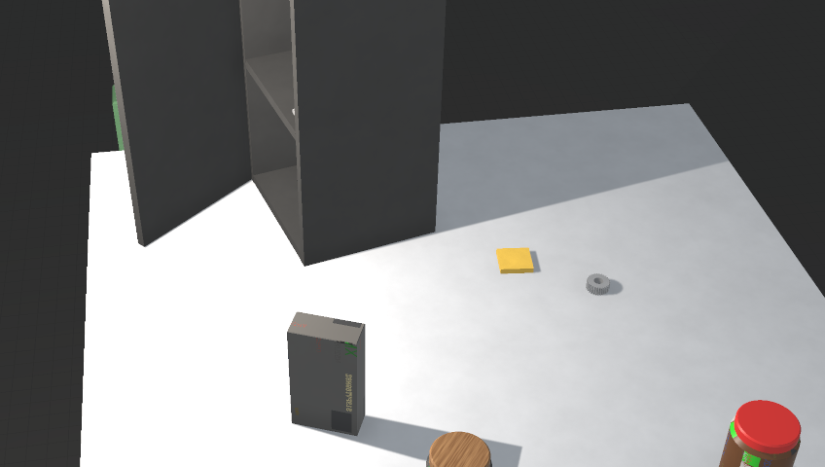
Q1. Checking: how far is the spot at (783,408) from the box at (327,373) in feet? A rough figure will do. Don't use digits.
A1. Two feet

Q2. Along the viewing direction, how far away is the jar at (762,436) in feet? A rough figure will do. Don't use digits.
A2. Five feet

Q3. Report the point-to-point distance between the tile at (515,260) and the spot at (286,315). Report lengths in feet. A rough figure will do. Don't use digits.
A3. One foot

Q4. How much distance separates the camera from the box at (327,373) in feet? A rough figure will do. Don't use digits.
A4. Five feet

